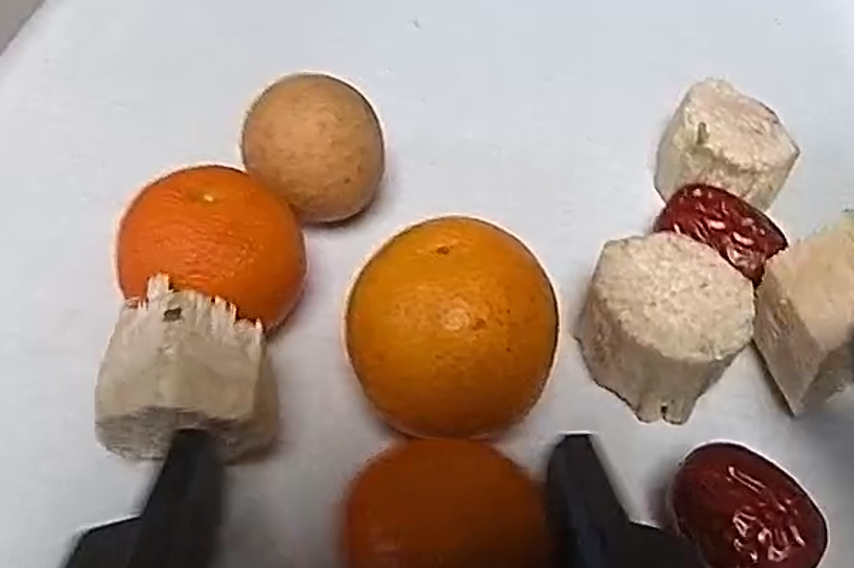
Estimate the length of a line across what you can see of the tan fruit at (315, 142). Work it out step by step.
Real span ≈ 2.7 cm
Edges: (261, 93), (373, 195)
Span in pixels = sqrt((373 - 261)^2 + (195 - 93)^2) = 151 px
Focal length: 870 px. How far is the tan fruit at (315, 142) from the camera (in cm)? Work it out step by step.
Distance from the camera = focal length * real span / span in pixels = 870 * 2.7 / 151 = 15.6 cm
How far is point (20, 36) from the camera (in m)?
0.19
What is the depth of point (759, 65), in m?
0.20
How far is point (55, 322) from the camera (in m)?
0.14
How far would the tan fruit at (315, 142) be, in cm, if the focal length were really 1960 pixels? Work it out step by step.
Distance from the camera = focal length * real span / span in pixels = 1960 * 2.7 / 151 = 35.0 cm
